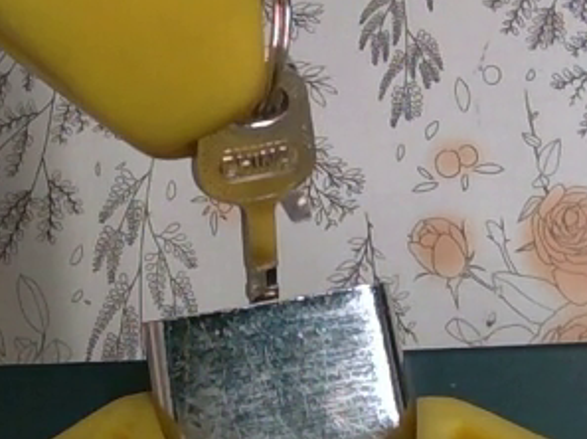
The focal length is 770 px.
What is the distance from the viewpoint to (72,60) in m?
0.069

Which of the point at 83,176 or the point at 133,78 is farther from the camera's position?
the point at 83,176

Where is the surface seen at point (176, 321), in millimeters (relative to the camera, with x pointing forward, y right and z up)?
(90, -14, -12)

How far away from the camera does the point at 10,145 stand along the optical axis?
0.264 meters

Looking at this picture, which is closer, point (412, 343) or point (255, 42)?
point (255, 42)

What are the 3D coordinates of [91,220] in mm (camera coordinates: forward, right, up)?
(252, -66, 0)

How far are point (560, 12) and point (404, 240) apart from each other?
0.089 metres

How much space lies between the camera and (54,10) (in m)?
0.065

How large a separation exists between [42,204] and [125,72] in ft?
0.648

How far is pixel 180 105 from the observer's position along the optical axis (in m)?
0.076

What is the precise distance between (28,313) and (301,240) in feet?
0.299

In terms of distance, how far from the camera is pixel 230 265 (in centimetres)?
24.1

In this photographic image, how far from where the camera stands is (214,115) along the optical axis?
0.256 feet

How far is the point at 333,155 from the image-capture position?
0.243 meters

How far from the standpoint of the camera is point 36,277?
0.822 feet
